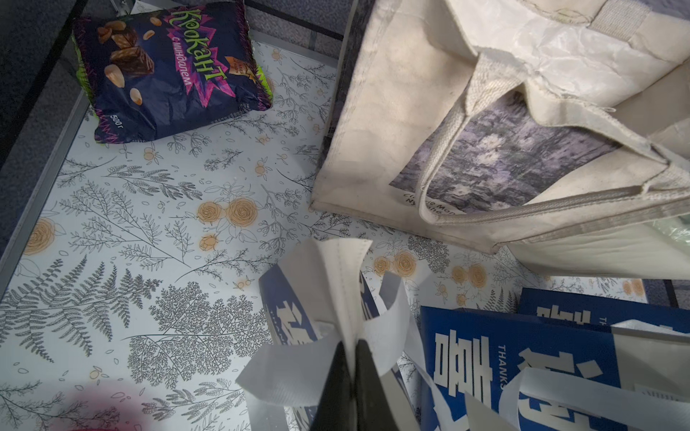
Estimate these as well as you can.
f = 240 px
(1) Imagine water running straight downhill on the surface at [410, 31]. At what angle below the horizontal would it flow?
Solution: About 88 degrees
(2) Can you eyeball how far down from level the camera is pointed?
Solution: About 67 degrees
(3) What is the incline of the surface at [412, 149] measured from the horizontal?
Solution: About 84 degrees
